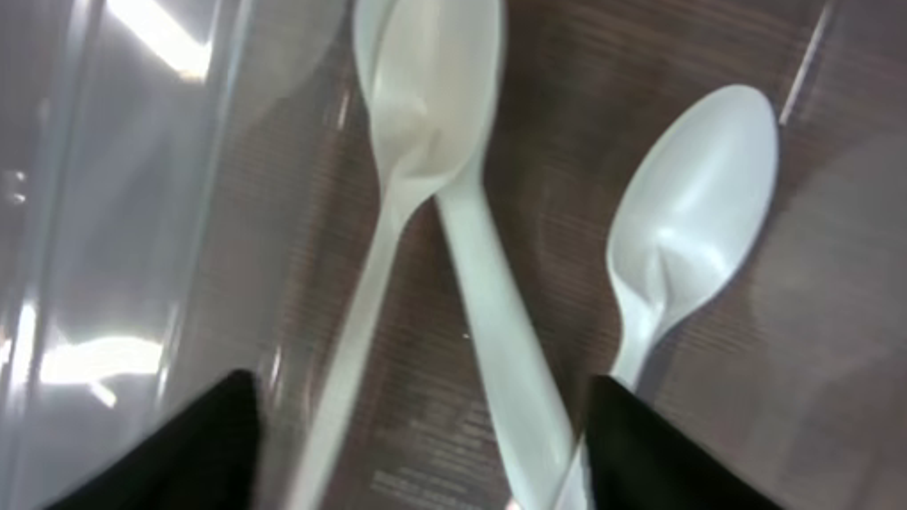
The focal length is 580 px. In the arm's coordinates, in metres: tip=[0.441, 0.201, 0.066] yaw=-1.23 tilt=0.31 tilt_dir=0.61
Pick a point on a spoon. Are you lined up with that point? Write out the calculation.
Spoon: at (523, 400)
Going straight down, the gripper lands at: (444, 275)
Gap right in the image ≈ 0.023 m
Gap up in the image ≈ -0.033 m
Image right, in the arm's axes = (cos(yaw), sin(yaw)) = (cos(-1.23), sin(-1.23)) = (0.334, -0.942)
Image up, in the arm's axes = (-sin(yaw), cos(yaw)) = (0.942, 0.334)
Move = gap right × image right + gap up × image up = 0.023 × (0.334, -0.942) + (-0.033) × (0.942, 0.334) = (-0.023, -0.033) m
Target = tip + move = (0.441, 0.201) + (-0.023, -0.033) = (0.418, 0.168) m
Length of the move = √((-0.023)² + (-0.033)²) = 0.040 m
Lined up (within 0.02 m)? 0.040 ≥ 0.02, so no
